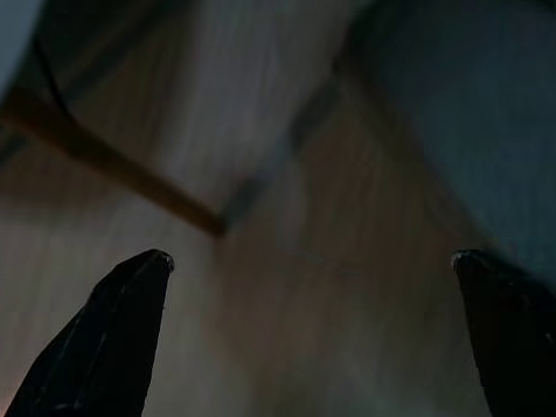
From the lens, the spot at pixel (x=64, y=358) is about 7.3 cm away.
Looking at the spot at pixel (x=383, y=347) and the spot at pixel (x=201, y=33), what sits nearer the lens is the spot at pixel (x=383, y=347).
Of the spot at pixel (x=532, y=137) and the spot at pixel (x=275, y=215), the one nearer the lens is the spot at pixel (x=532, y=137).
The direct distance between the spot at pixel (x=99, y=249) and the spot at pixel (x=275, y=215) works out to 23.6 cm.
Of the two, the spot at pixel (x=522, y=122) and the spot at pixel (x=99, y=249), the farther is the spot at pixel (x=99, y=249).
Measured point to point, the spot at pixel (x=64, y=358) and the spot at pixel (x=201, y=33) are 54.9 cm apart.
